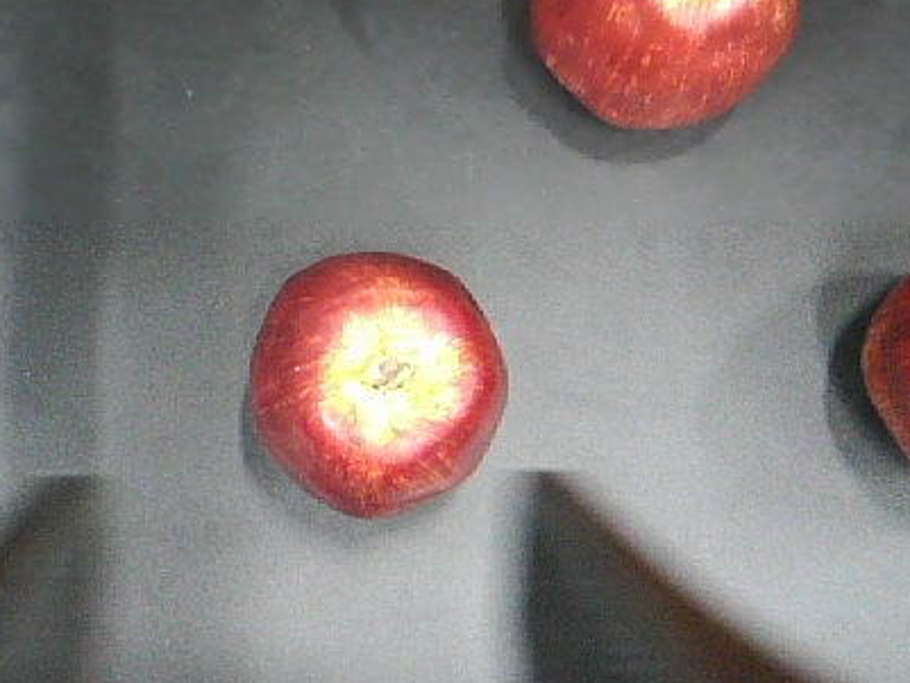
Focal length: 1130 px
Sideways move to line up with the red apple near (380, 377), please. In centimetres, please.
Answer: 2.1 centimetres right
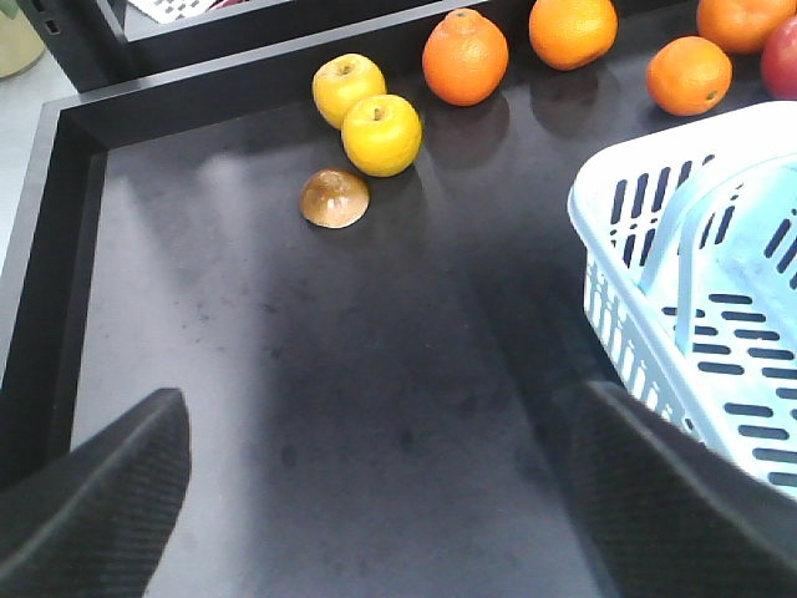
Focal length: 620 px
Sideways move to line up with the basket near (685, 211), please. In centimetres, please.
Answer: 14.6 centimetres right
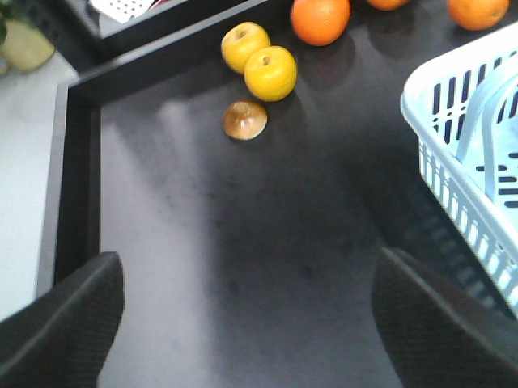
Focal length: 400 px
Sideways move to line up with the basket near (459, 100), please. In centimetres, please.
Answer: 23.0 centimetres right
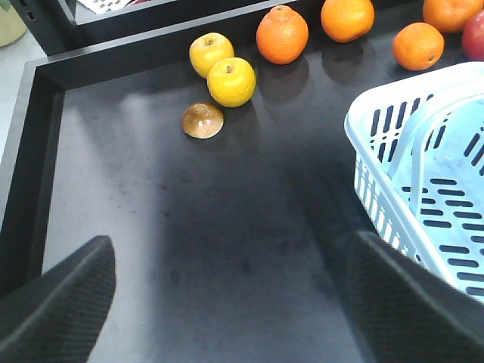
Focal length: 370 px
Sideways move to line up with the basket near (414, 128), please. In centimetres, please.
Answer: 14.6 centimetres right
